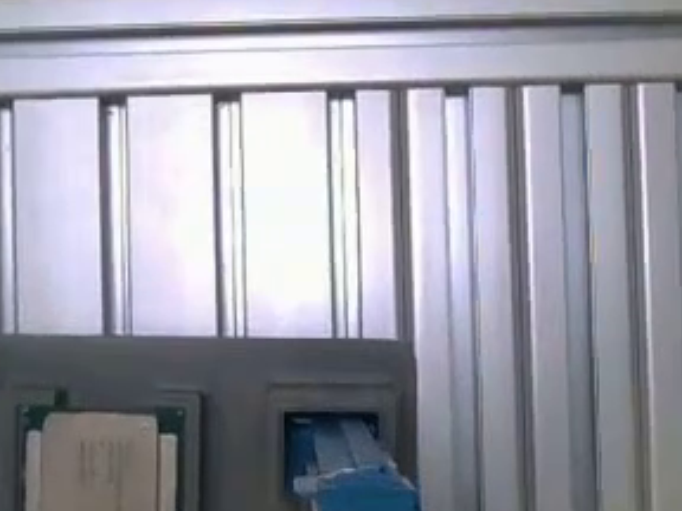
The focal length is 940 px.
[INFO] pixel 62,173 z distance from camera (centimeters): 31.8
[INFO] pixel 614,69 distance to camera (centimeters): 32.3
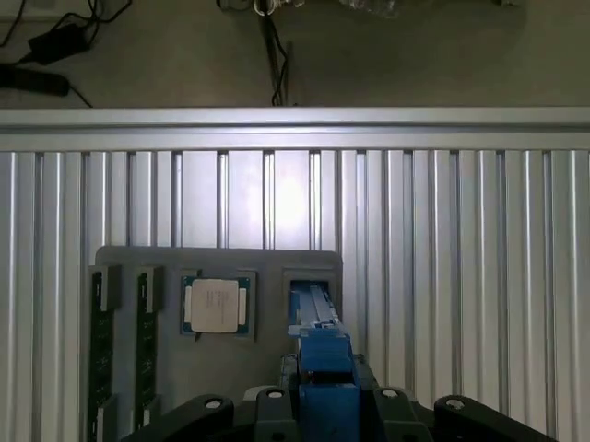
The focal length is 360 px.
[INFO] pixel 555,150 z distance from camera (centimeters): 30.9
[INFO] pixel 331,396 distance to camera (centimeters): 10.5
